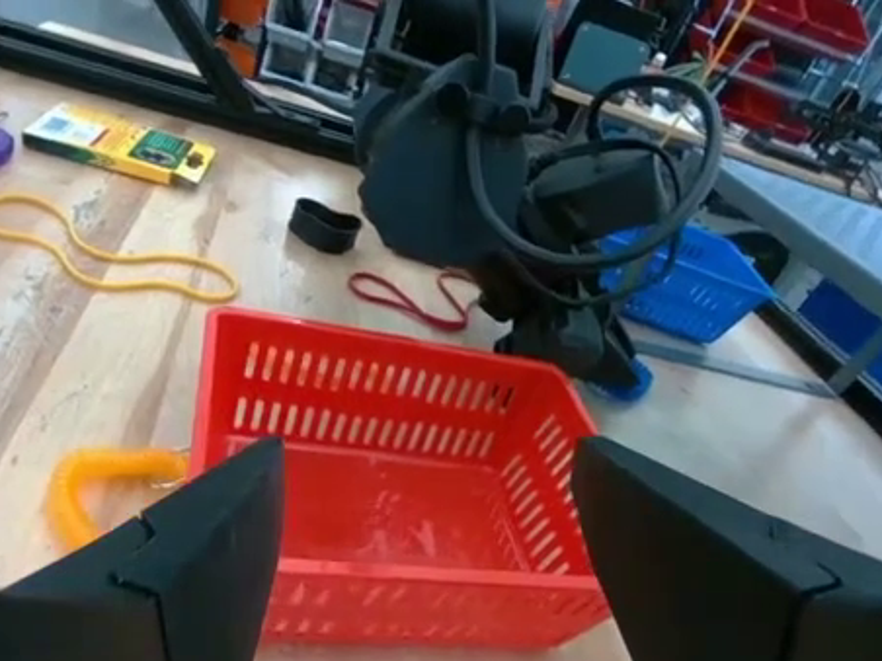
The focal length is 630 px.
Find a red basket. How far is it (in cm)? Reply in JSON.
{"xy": [383, 490], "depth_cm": 26.6}
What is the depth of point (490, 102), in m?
0.226
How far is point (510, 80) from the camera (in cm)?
22.6
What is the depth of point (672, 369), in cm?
44.6
